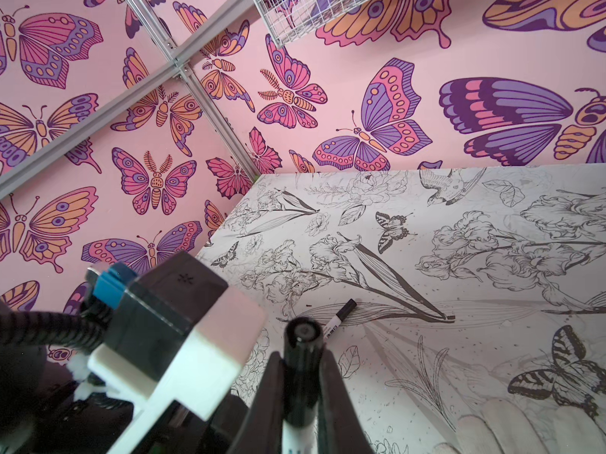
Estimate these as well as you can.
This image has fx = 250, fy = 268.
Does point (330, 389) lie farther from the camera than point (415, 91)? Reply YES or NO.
NO
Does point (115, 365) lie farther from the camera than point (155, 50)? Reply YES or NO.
NO
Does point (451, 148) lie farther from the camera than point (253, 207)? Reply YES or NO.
NO
